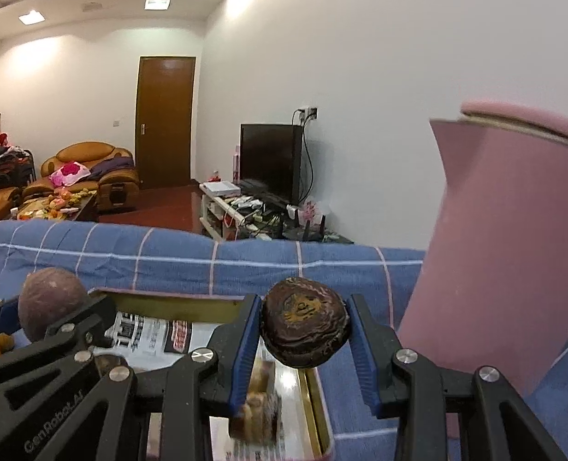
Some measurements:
Estimate the camera's range to the dark wrinkled fruit seen at (305, 333).
(1) 10.0 centimeters
(2) 19.6 centimeters
(3) 38.6 centimeters
(4) 5.1 centimeters
Answer: 1
In three-dimensional space, how far apart are the dark wrinkled fruit seen at (305, 333) and the pink kettle seen at (524, 262)?
(1) 11.0 centimeters
(2) 6.1 centimeters
(3) 19.8 centimeters
Answer: 1
Give me the depth of the pink kettle seen at (524, 262).
(1) 18.0 centimeters
(2) 9.9 centimeters
Answer: 2
Camera-wise, the spot at pixel (315, 219) or the spot at pixel (170, 114), which is closer?
(1) the spot at pixel (315, 219)
(2) the spot at pixel (170, 114)
Answer: 1
From where the camera stands, is the spot at pixel (166, 198) or the spot at pixel (278, 21) closer?
(1) the spot at pixel (166, 198)
(2) the spot at pixel (278, 21)
Answer: 2
What depth does the camera see the spot at pixel (205, 331) at?
(1) 7.8 centimeters
(2) 43.6 centimeters
(3) 13.8 centimeters
(4) 24.5 centimeters
Answer: 4
Please tell me the depth of the spot at pixel (160, 335) as seen from the camera.
(1) 13.3 centimeters
(2) 41.1 centimeters
(3) 72.4 centimeters
(4) 23.4 centimeters
Answer: 4
